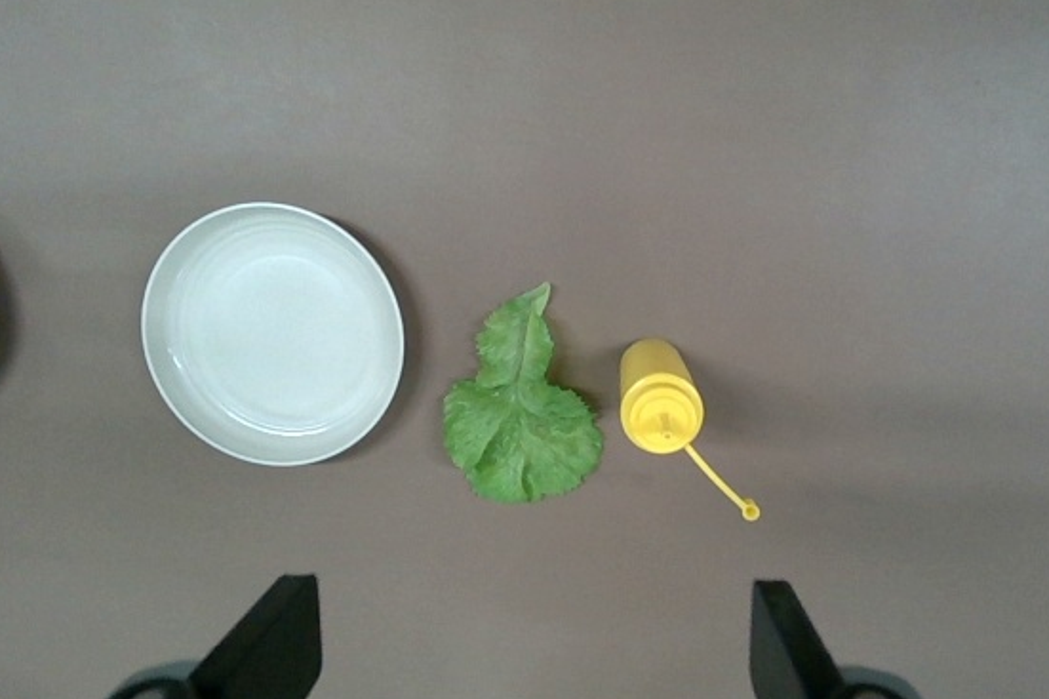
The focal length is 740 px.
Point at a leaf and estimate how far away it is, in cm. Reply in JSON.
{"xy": [520, 435], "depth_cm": 56.2}
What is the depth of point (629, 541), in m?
0.59
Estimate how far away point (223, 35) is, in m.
0.54
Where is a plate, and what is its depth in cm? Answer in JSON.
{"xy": [271, 315], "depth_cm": 56.2}
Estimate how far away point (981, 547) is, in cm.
57.5
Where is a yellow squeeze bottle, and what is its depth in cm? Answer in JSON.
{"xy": [659, 400], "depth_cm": 41.3}
